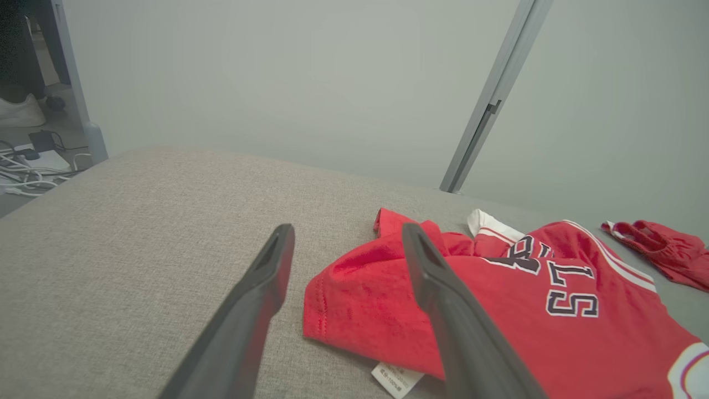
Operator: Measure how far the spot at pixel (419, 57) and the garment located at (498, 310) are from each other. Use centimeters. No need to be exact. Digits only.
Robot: 59
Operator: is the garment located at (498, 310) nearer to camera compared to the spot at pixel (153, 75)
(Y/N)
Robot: Y
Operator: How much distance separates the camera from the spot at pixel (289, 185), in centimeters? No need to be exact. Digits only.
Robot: 37
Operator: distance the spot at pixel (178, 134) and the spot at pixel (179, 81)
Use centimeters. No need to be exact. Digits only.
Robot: 14
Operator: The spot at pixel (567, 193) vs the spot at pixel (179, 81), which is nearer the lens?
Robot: spot at pixel (179, 81)
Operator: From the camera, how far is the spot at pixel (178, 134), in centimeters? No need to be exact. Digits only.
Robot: 71
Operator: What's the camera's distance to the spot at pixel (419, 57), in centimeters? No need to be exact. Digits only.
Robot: 61
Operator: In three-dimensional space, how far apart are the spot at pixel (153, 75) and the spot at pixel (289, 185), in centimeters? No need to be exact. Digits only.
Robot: 55
